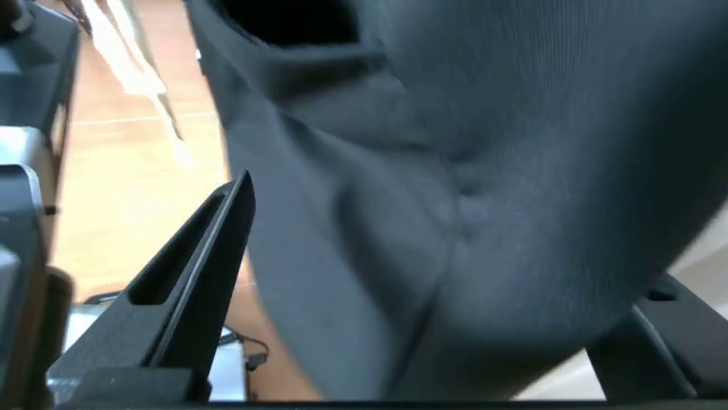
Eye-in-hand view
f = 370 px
Q: which one closer to camera, point column 126, row 198 or point column 290, row 372? Format: JSON
A: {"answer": "point column 290, row 372"}
Q: which is deeper point column 139, row 125 or point column 38, row 273
Format: JSON
A: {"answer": "point column 139, row 125"}
Q: Checking: how far is point column 33, row 54 from point column 126, row 198? (in m) Format: JSON
A: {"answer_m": 1.02}
Q: what is distance between point column 290, row 372 and point column 165, row 170
(in m) Format: JSON
A: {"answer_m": 0.87}
Q: distance camera point column 165, row 170
(in m) Format: JSON
A: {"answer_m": 1.37}
Q: checking depth order, point column 33, row 54 or point column 175, row 194 nearer the camera? Format: JSON
A: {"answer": "point column 33, row 54"}
Q: Measure point column 139, row 125 to point column 175, row 194, straight line. (in m) Format: JSON
A: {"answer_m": 0.33}
